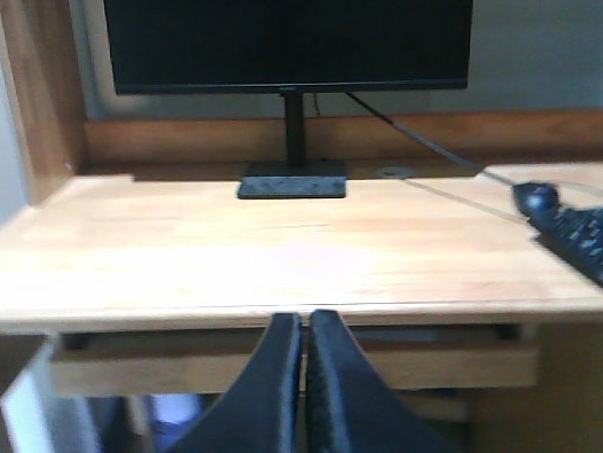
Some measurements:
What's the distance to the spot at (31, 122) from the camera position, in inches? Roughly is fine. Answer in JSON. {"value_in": 33}
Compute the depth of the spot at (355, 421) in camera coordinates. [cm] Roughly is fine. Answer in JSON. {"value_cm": 8}
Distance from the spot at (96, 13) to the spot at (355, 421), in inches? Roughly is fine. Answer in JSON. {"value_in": 43}
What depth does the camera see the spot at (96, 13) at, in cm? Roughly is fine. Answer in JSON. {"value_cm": 102}
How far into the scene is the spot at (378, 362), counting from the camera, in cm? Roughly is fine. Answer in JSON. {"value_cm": 61}
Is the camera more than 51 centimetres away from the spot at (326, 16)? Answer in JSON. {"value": true}
